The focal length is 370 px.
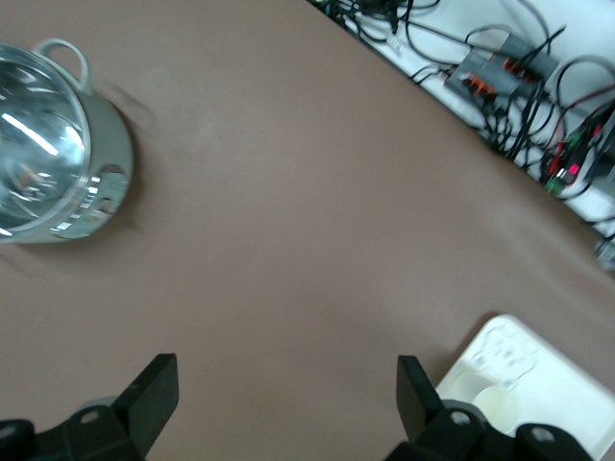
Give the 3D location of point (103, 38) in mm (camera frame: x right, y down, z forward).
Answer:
(-323, -305, 574)

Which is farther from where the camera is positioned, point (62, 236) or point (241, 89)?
point (241, 89)

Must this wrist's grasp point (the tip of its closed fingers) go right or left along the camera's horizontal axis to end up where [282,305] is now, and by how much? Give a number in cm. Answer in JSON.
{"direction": "left", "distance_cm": 3.4}

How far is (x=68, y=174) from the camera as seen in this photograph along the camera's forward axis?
1.721 feet

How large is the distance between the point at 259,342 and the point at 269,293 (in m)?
0.081

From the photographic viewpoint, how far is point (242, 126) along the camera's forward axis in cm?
59.2

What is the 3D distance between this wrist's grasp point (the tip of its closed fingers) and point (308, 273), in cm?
44.1

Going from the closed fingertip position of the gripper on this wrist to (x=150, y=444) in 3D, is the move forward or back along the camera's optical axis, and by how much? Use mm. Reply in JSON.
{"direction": "back", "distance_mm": 36}

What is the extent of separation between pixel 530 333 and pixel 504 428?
0.542 feet

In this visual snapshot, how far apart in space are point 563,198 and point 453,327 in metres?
0.287

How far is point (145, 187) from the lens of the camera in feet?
1.922

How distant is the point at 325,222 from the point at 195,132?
25.1cm

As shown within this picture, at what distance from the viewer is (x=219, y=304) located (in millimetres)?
598

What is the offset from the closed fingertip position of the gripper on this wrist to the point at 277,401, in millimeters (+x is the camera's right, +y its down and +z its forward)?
(-44, 212, 443)

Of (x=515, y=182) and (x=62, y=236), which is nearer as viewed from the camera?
(x=62, y=236)

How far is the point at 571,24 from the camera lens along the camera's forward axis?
60.1 centimetres

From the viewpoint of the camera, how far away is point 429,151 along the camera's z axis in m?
0.612

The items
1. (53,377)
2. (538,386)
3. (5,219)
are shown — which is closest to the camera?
(5,219)

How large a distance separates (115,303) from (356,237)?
15.72 inches

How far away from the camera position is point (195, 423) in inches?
23.66

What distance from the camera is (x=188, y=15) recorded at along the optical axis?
0.582 meters

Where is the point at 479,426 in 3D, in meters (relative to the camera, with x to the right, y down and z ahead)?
(0.046, 0.053, 0.101)

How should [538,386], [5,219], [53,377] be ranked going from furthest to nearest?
[538,386] > [53,377] > [5,219]

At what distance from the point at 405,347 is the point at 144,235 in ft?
1.514

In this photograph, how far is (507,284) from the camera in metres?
0.625

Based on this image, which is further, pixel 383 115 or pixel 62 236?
pixel 383 115

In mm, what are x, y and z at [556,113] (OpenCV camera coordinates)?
(410, -201, 614)
